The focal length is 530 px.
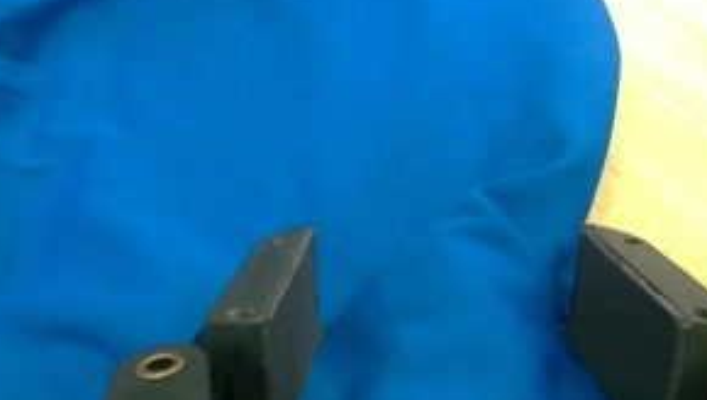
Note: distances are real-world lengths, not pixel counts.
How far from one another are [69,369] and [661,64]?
0.16m

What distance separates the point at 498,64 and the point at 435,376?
83 millimetres

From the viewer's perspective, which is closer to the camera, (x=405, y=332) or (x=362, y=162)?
(x=405, y=332)

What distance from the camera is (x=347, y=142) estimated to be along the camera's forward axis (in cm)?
12.6

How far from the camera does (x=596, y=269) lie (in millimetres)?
83

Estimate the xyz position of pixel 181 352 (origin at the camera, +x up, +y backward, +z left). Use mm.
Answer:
(-19, -67, 21)

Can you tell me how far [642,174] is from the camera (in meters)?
0.12

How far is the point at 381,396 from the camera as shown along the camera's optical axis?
0.277 ft

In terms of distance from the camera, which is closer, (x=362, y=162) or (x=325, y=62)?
(x=362, y=162)

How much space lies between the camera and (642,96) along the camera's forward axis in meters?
0.14

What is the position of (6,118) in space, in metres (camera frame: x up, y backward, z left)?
(0.022, -0.153, 0.094)

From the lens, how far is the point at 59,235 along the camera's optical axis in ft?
0.39

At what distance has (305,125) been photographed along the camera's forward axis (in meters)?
0.13

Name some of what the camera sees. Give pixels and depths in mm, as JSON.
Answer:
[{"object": "cloth", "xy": [252, 103], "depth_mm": 143}]

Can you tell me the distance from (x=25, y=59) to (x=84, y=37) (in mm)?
18

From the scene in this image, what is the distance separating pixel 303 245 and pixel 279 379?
0.03 meters

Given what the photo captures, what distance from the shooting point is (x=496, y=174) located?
0.365 ft

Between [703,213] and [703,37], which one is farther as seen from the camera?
[703,37]
